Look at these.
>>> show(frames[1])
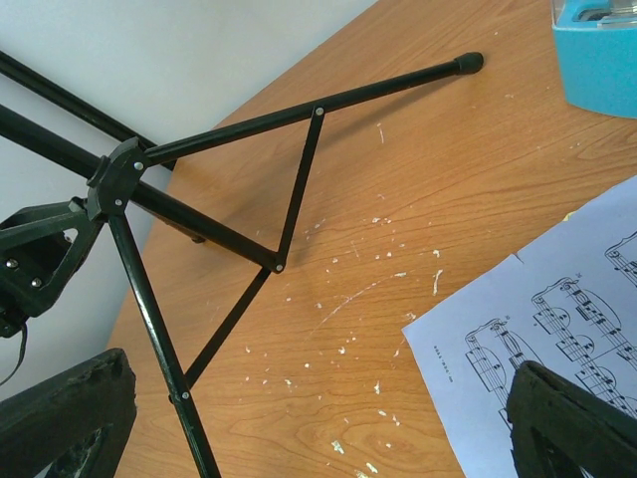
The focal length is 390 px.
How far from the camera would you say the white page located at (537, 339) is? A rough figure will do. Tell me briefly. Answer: Looks like 0.22 metres.
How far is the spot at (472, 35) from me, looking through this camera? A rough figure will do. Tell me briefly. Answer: The spot at (472, 35) sits about 0.38 metres away.
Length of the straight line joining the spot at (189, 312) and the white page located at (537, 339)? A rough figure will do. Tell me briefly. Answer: I'd say 0.46 metres.
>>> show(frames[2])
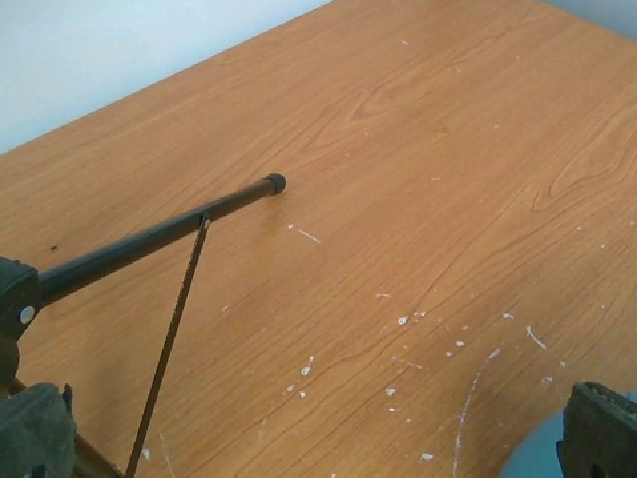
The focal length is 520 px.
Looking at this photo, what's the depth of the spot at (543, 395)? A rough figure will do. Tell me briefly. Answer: Roughly 0.36 metres from the viewpoint.
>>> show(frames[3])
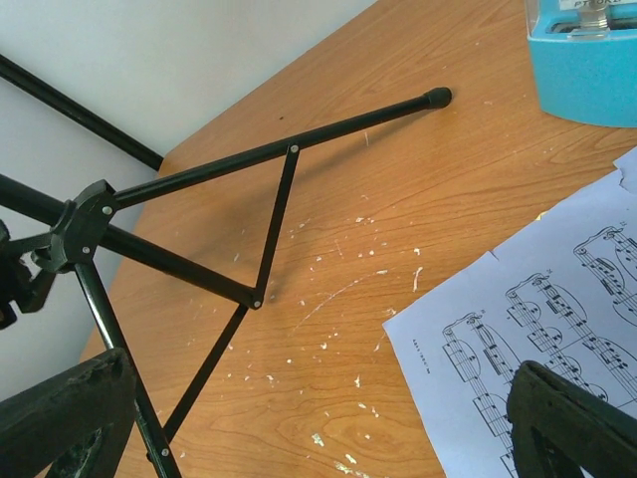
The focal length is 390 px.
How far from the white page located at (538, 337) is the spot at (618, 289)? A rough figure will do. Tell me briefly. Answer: That's roughly 0.05 metres.
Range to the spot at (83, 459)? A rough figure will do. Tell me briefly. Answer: Roughly 0.08 metres from the viewpoint.
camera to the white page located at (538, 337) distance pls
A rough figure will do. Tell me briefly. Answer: The white page located at (538, 337) sits about 0.22 metres away.
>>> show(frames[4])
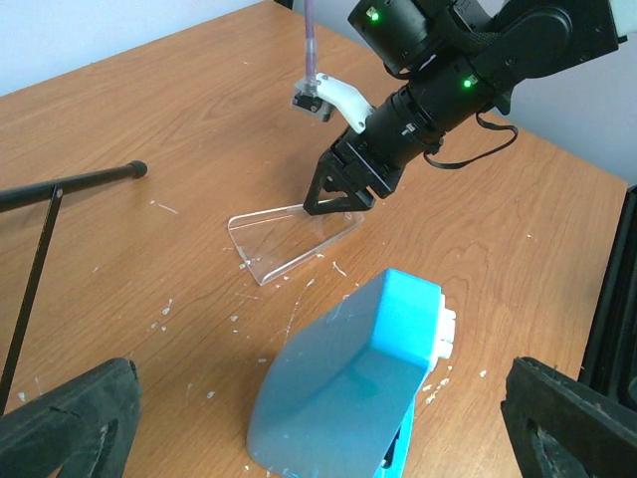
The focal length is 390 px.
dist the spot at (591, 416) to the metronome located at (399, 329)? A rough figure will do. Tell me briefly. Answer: About 0.08 metres, straight-line.
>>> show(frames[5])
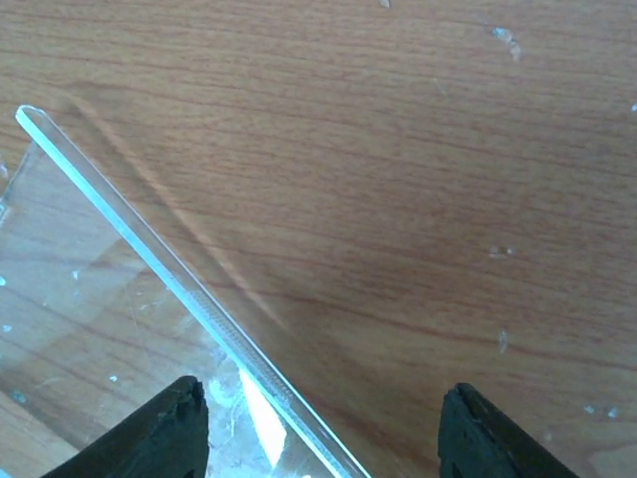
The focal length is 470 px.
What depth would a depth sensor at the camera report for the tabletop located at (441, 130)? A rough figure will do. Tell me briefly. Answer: Estimated at 0.10 metres.
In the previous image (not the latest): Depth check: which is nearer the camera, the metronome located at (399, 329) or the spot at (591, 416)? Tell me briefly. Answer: Pretty sure it's the spot at (591, 416).
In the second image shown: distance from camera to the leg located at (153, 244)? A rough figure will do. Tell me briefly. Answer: Roughly 0.27 metres from the viewpoint.
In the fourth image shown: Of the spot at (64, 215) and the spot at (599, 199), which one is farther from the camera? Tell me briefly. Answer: The spot at (599, 199), by depth.
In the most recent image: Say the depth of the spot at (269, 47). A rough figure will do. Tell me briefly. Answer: The spot at (269, 47) sits about 0.11 metres away.
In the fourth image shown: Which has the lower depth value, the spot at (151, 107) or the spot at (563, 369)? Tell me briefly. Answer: It looks like the spot at (563, 369) is nearer.
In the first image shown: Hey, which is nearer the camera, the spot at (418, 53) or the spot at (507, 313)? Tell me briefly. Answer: the spot at (507, 313)
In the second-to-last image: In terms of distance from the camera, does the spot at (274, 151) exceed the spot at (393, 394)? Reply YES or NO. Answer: YES
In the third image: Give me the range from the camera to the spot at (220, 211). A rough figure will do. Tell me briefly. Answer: Estimated at 0.59 metres.
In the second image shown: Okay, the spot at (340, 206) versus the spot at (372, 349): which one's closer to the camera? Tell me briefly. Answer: The spot at (372, 349) is nearer.
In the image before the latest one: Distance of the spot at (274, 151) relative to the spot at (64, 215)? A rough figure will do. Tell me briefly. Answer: My estimate is 0.24 metres.
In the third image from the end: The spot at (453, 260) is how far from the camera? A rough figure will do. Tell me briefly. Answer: It's 0.29 metres away.
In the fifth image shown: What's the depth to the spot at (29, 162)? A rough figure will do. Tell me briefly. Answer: Roughly 0.13 metres from the viewpoint.
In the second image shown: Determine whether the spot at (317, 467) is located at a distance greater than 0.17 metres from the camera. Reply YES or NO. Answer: YES
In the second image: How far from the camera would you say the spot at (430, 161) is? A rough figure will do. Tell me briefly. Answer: 0.49 metres from the camera.
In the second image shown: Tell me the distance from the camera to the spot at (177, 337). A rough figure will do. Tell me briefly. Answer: 0.38 metres, roughly.
